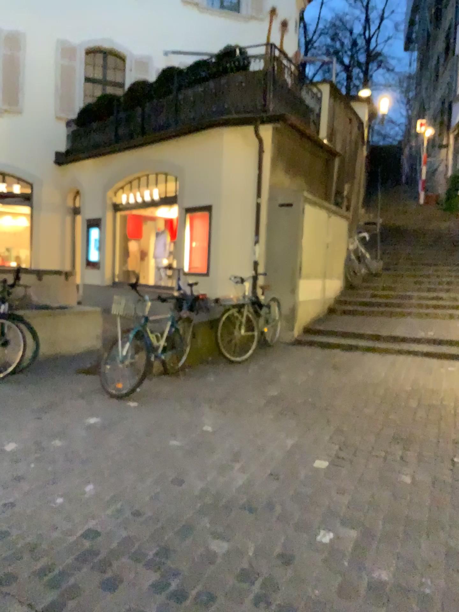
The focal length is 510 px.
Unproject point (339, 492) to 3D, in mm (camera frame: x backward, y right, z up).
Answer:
(-2963, 643, -1119)

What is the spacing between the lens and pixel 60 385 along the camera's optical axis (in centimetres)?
491

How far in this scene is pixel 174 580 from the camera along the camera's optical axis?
219cm

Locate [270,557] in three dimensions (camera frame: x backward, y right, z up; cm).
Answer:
(-235, 19, -118)

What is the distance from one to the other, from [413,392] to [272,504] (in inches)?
99.2

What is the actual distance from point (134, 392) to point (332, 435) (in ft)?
6.10

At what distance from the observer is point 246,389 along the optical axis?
4.87 meters

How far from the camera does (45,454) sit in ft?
11.1

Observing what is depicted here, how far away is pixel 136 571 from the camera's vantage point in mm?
2230

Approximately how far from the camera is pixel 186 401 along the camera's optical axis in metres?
4.54

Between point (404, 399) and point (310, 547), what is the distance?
99.8 inches

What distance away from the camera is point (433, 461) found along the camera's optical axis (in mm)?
3406

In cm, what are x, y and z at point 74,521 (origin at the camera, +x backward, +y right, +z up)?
(-259, -78, -112)

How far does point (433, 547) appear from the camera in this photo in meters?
2.45

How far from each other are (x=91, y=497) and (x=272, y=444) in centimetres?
135

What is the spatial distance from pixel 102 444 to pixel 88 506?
0.85m

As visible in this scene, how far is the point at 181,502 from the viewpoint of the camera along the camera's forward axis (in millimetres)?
2818
